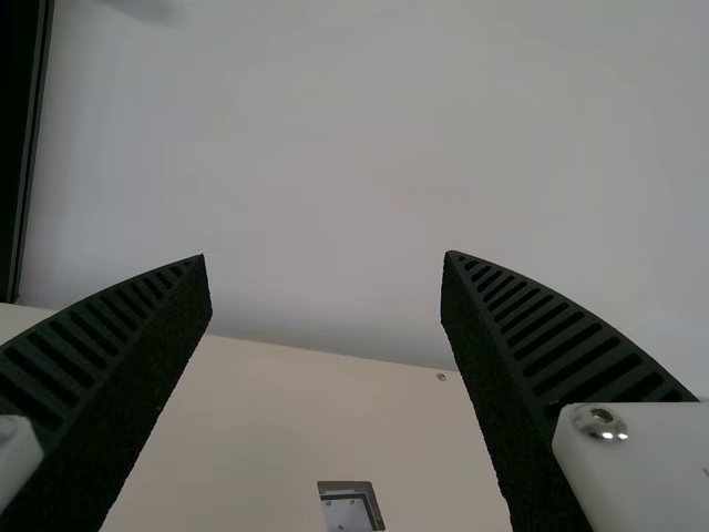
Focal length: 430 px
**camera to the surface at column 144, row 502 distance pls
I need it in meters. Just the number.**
0.346

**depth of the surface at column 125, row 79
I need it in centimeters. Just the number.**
43.0

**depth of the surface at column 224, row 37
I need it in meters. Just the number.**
0.437

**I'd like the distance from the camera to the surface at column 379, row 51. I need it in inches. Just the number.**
19.1

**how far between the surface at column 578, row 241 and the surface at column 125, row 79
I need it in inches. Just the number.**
26.7

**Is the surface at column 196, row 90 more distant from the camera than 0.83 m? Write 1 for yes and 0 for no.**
0

